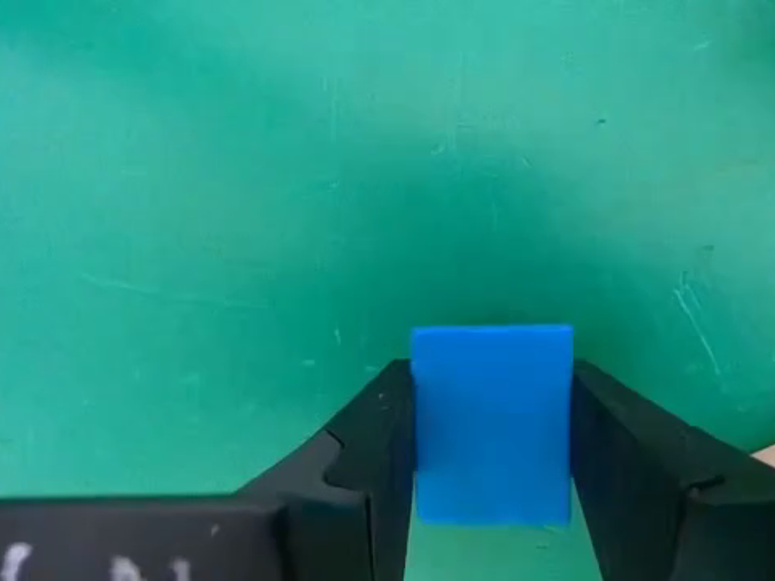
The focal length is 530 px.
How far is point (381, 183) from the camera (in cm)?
10.8
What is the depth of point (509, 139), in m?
0.105
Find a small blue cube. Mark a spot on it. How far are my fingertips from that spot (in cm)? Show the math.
Where the fingertips would meet: at (484, 386), depth ≈ 11.0 cm
Small blue cube: at (491, 410), depth ≈ 9.4 cm
Ahead = object depth - fingertip depth = 9.4 - 11.0 = -1.6 cm
Right of the fingertips ≈ 0.0 cm
Down from the fingertips ≈ 0.2 cm
Straight-line distance = sqrt(ahead^2 + right^2 + down^2) = sqrt((-1.6)^2 + 0.0^2 + 0.2^2) = 1.6 cm
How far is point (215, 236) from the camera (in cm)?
11.3
